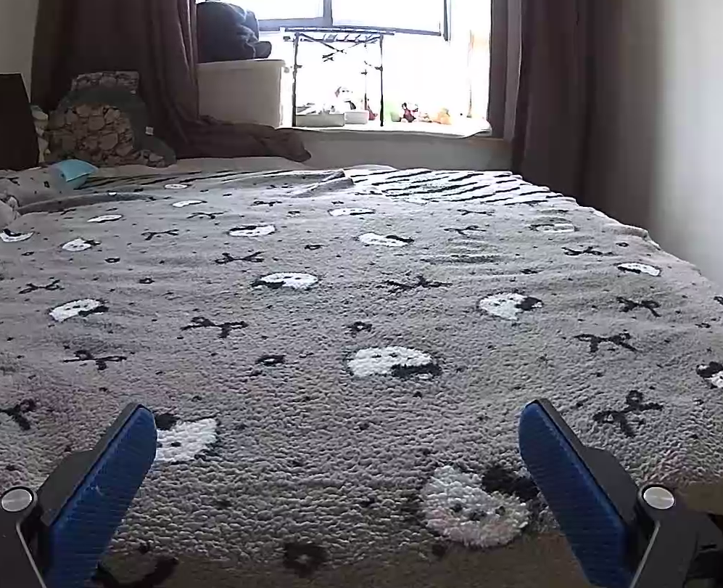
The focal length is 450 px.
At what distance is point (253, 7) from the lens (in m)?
2.166

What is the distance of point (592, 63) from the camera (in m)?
1.678

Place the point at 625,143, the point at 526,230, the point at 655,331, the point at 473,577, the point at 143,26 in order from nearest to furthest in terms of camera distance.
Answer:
1. the point at 473,577
2. the point at 655,331
3. the point at 526,230
4. the point at 143,26
5. the point at 625,143

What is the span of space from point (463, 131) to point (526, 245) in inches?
52.73

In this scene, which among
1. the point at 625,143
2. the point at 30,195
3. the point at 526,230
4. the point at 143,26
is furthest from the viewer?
the point at 625,143

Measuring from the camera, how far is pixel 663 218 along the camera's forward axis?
1544 mm

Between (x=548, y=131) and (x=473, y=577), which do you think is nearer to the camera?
(x=473, y=577)

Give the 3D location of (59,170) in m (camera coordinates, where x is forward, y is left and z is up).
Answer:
(1.196, 0.998, 0.403)

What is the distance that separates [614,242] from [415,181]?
27.88 inches

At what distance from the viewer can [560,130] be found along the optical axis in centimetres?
177.0

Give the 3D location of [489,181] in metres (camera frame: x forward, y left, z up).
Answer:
(1.419, -0.429, 0.373)

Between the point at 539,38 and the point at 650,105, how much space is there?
570mm

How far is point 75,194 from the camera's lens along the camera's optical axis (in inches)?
43.89

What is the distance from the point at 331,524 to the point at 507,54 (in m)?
2.070

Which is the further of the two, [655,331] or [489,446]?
[655,331]

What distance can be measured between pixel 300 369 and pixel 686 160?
1.742 m

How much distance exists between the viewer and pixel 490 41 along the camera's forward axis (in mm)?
1770

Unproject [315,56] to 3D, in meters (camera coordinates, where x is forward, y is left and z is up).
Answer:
(2.191, 0.243, 1.297)

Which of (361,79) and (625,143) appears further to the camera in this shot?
(361,79)

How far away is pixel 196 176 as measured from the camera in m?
1.409

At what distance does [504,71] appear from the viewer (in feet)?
5.952

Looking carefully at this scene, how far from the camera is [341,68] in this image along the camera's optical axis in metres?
2.186

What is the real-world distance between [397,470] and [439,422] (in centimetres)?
7.3
